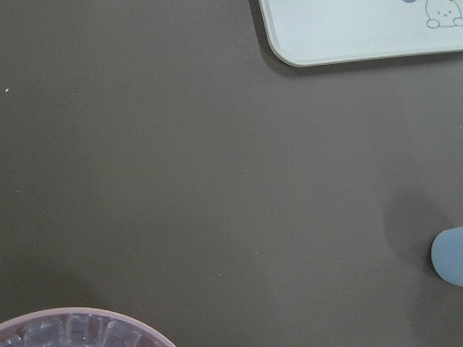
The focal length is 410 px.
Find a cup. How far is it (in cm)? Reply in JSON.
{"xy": [462, 255], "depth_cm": 39.7}
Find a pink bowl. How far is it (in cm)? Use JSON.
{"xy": [62, 311], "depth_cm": 28.0}
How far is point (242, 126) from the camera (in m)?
0.414
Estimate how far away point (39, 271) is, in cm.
34.6
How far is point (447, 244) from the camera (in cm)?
41.9
